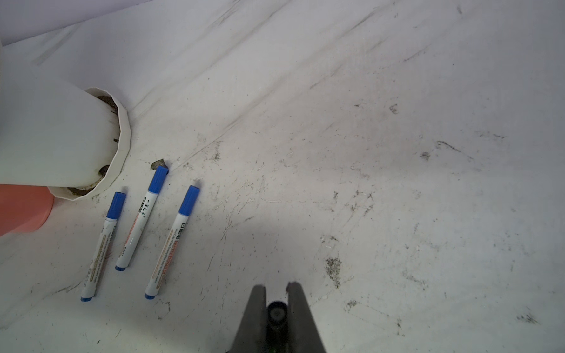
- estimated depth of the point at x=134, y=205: 11.6 in
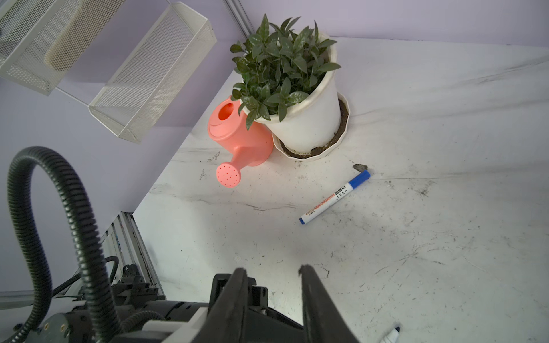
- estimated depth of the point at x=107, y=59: 18.2 in
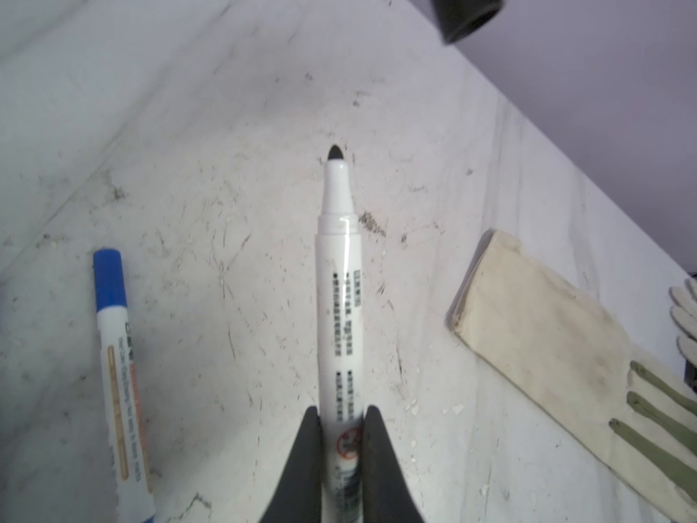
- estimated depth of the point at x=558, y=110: 17.9 in
